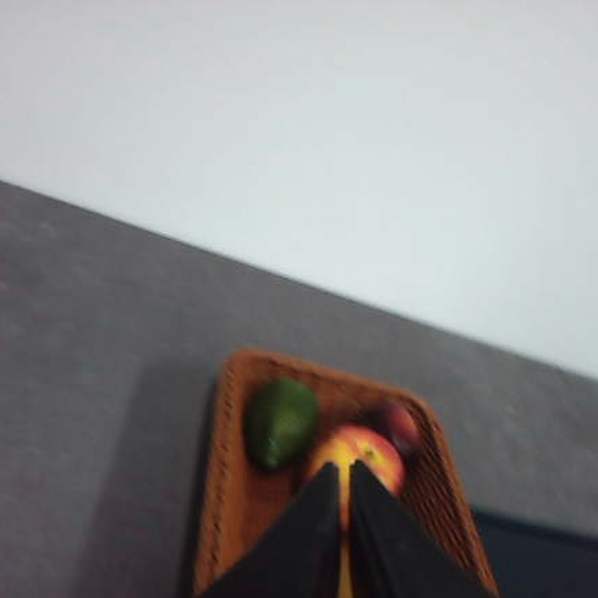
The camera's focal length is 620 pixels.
how far forward must the claw go to be level with the green fruit at pixel (279, 423)
~11.8 inches
Relative to where the hand is now, is the green fruit at pixel (279, 423) left or right?
left
